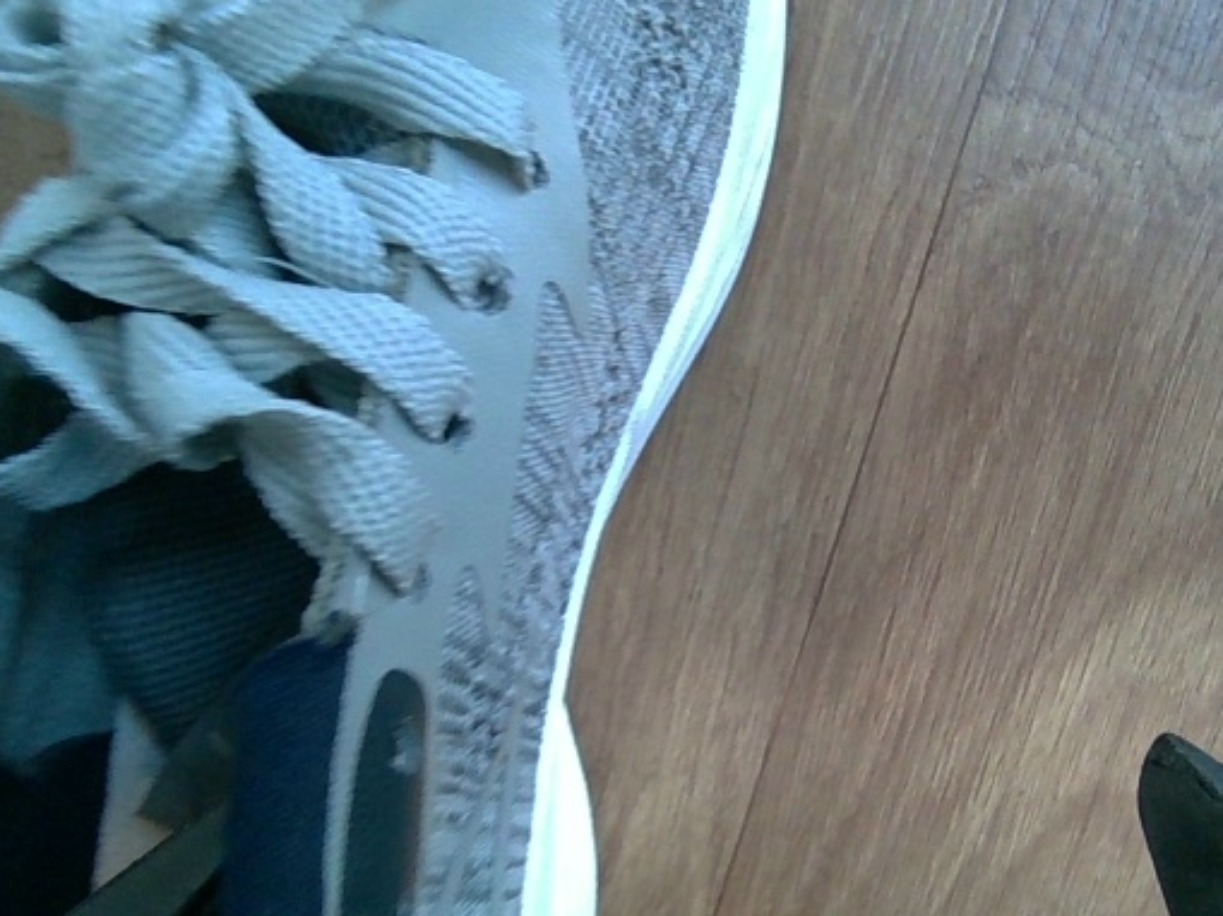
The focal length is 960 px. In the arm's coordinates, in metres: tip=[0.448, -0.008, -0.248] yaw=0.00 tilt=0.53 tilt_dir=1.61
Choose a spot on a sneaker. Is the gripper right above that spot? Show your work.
Sneaker: at (525, 438)
Spot straight below the gripper: (714, 668)
Gap right in the image ≈ -0.022 m
Gap up in the image ≈ 0.032 m
Image right, in the arm's axes = (cos(yaw), sin(yaw)) = (cos(0.00), sin(0.00)) = (1.000, 0.000)
Image up, in the arm's axes = (-sin(yaw), cos(yaw)) = (0.000, 1.000)
Move = gap right × image right + gap up × image up = -0.022 × (1.000, 0.000) + 0.032 × (0.000, 1.000) = (-0.022, 0.032) m
New position = tip + move = (0.448, -0.008) + (-0.022, 0.032) = (0.426, 0.024) m
Distance to move = √((-0.022)² + 0.032²) = 0.039 m
Lined up (within 0.02 m)? 0.039 ≥ 0.02, so no
